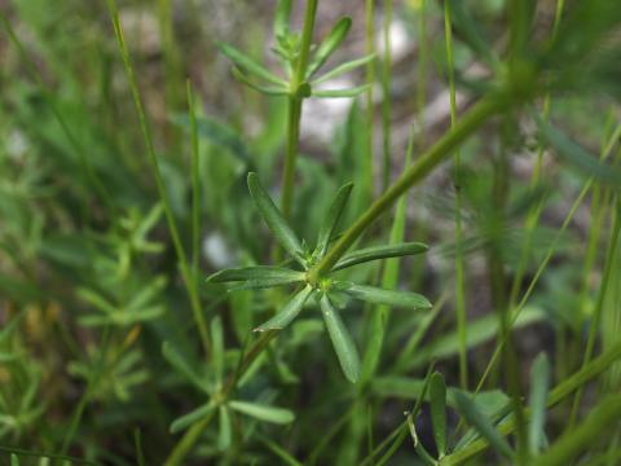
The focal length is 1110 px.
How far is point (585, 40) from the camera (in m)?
0.14
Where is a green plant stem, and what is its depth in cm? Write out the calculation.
Location: (387, 284)
Edges: (361, 392), (413, 128)
Apparent size = sqrt((413 - 361)^2 + (392 - 128)^2) = 269 px
True size ≈ 5.8 cm
Distance from the camera = focal length * true size / apparent size = 1110 * 5.8 / 269 = 23.9 cm
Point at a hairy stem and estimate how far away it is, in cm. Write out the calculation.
Location: (413, 176)
Edges: (309, 277), (501, 96)
Apparent size = sqrt((501 - 309)^2 + (277 - 96)^2) = 264 px
True size ≈ 3.7 cm
Distance from the camera = focal length * true size / apparent size = 1110 * 3.7 / 264 = 15.6 cm
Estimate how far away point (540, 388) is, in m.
0.17
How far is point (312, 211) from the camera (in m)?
0.33
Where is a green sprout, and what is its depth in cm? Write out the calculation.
Location: (321, 281)
Edges: (249, 188), (430, 307)
Apparent size = sqrt((430 - 249)^2 + (307 - 188)^2) = 217 px
True size ≈ 3.8 cm
Distance from the camera = focal length * true size / apparent size = 1110 * 3.8 / 217 = 19.4 cm
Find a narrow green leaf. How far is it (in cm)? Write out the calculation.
Location: (538, 403)
Edges: (536, 453), (541, 354)
Apparent size = sqrt((541 - 536)^2 + (453 - 354)^2) = 99 px
True size ≈ 1.6 cm
Distance from the camera = focal length * true size / apparent size = 1110 * 1.6 / 99 = 17.9 cm
